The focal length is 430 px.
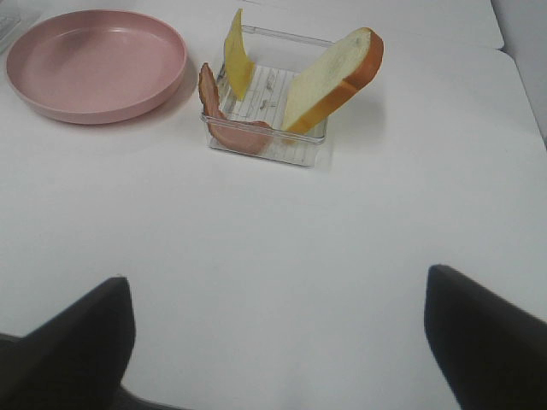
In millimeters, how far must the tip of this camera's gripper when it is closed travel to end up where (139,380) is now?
248

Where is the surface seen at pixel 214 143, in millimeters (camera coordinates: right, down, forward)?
(-67, -52, 478)

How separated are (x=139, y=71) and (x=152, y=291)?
300 mm

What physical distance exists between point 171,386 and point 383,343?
17.1 cm

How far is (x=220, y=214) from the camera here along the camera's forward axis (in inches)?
16.57

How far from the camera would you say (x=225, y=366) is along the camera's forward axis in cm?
33.1

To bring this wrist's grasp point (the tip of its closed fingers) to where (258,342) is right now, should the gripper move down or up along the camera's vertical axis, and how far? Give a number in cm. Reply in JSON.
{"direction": "down", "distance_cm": 9.2}

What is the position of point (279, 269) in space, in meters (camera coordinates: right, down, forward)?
(0.006, 0.073, 0.388)

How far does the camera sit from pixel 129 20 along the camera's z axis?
0.58m

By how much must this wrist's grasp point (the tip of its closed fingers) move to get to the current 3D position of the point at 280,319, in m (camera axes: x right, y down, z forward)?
(0.006, 0.078, 0.238)

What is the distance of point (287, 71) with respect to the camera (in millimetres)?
581

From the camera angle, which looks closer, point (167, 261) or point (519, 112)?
point (167, 261)

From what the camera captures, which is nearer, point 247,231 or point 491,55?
point 247,231

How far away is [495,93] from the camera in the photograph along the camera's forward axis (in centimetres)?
59.4

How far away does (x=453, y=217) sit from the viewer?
0.45m

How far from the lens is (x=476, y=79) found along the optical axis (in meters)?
0.61

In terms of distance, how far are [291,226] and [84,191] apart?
0.677 ft

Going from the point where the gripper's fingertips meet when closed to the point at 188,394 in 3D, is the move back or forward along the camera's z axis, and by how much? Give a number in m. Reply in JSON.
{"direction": "forward", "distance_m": 0.196}

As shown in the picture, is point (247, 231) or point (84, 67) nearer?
point (247, 231)

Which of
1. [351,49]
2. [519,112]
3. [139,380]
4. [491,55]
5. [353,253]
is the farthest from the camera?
[491,55]

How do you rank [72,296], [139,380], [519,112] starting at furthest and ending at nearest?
[519,112] → [72,296] → [139,380]

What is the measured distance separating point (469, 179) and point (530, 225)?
0.249 feet

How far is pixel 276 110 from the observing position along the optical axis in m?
0.53

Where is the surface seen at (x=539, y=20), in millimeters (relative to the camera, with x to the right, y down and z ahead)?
(369, -234, 597)

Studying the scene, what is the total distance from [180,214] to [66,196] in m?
0.11

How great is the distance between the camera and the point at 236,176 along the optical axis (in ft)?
1.49
